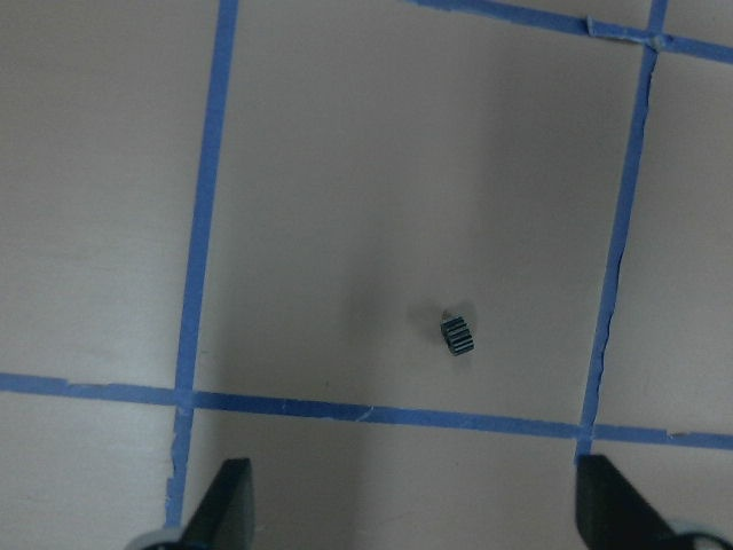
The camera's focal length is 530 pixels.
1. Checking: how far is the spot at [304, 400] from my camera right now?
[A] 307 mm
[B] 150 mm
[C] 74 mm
[A]
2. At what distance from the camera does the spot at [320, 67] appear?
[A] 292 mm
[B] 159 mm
[A]
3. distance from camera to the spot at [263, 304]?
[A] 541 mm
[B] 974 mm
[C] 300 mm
[C]
